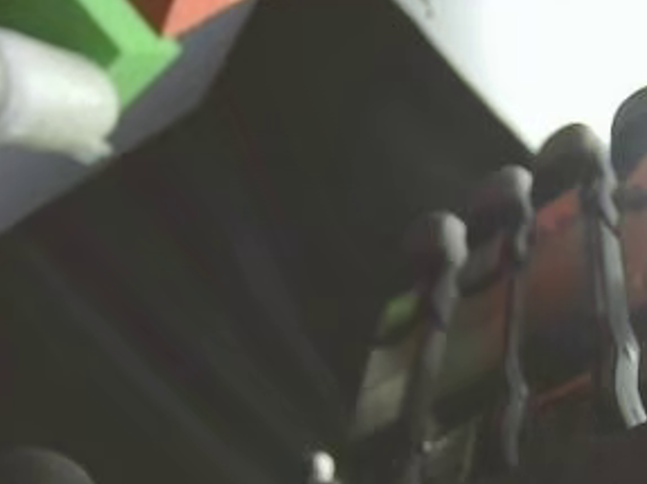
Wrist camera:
The distance from the camera to the spot at pixel x=188, y=284 is 92 cm.
From where the picture was taken, the spot at pixel x=368, y=260 is about 94 cm away.
The spot at pixel x=93, y=239 appears at a camera distance of 90 cm.
Seen from the camera, the spot at pixel x=582, y=75 lies at a depth of 62 cm.
The camera is separated from the spot at pixel x=167, y=347 by 89 cm.
For the spot at pixel x=321, y=336 versus the spot at pixel x=555, y=30, the deeper object is the spot at pixel x=321, y=336.
